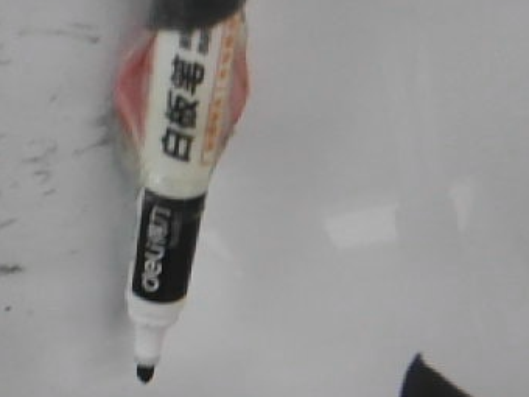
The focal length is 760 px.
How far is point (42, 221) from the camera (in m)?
0.189
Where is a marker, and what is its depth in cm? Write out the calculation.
Location: (181, 87)
Edge pixels: (124, 123), (220, 152)
Span in the image = √((220 − 124)² + (152 − 123)²) = 100 px
Physical span ≈ 2.1 cm
Depth = focal length × physical span / span in the image = 760 × 2.1 / 100 = 16.0 cm
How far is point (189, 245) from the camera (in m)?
0.170
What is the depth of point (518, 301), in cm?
23.1
